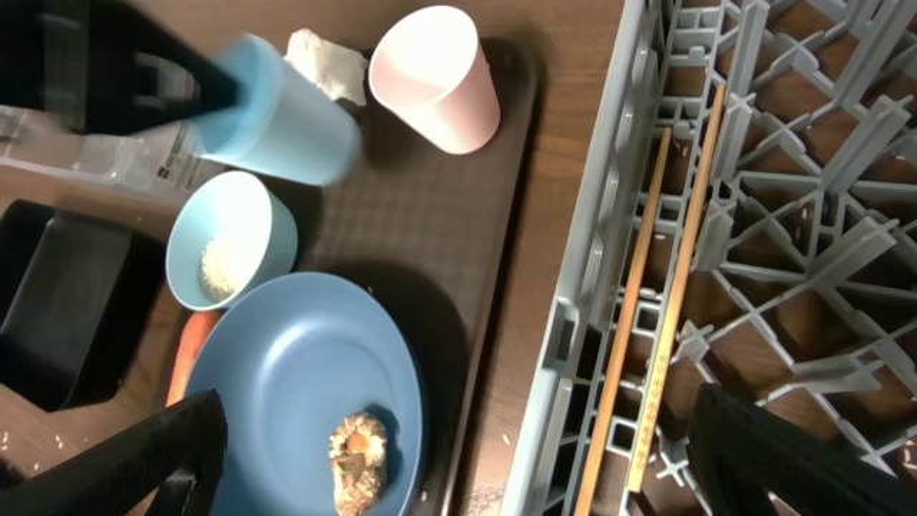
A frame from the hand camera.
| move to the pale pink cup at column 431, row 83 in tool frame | left 0.7 inches, then up 1.8 inches, then forward 11.2 inches |
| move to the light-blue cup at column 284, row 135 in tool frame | left 4.0 inches, then up 0.9 inches, then forward 8.1 inches |
